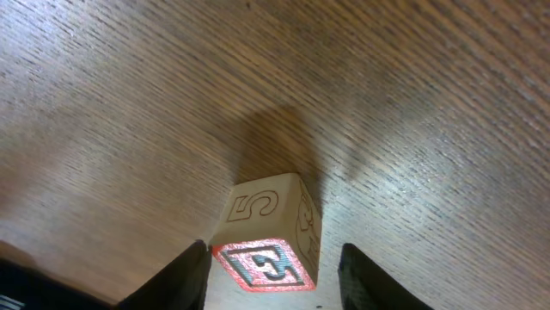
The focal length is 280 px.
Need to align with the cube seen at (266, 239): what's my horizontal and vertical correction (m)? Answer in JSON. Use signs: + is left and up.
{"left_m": 0.001, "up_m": 0.012}
